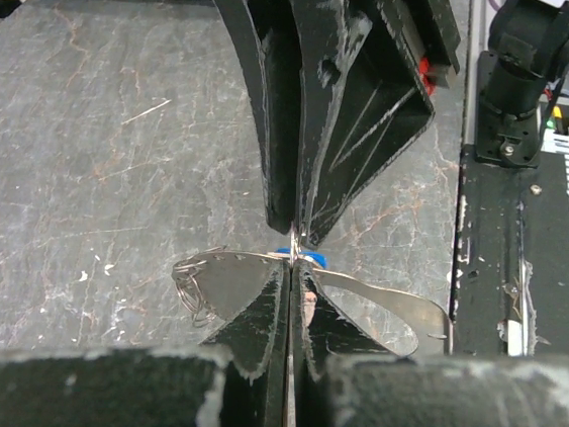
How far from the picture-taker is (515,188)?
467 millimetres

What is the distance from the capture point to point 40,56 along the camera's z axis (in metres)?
0.637

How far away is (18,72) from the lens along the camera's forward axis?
24.31 inches

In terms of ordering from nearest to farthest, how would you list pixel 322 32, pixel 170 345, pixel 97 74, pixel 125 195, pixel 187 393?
1. pixel 187 393
2. pixel 322 32
3. pixel 170 345
4. pixel 125 195
5. pixel 97 74

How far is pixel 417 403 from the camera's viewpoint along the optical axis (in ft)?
0.102

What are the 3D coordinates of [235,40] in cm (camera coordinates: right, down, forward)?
(-1.8, -6.6, 16.7)

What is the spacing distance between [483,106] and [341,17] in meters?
0.461

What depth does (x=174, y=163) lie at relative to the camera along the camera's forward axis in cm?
51.1

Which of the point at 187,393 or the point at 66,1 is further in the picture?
the point at 66,1

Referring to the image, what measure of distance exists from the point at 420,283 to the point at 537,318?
10.6 cm

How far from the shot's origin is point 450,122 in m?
0.529

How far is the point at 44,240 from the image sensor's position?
46.0cm

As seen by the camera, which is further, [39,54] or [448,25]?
[39,54]

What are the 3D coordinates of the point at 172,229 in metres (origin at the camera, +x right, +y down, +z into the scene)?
(-0.117, 0.016, 0.461)

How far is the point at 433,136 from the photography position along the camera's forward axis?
0.518m

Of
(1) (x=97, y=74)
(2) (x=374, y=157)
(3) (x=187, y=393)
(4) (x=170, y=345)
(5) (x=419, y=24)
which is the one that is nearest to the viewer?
(3) (x=187, y=393)

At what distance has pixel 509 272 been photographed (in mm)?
413

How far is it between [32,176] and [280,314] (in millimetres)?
506

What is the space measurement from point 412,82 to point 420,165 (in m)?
0.341

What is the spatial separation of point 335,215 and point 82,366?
163mm

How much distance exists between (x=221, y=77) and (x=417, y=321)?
402 millimetres

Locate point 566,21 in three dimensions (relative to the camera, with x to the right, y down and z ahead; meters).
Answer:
(0.262, -0.178, 0.394)

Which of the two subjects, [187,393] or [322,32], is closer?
[187,393]
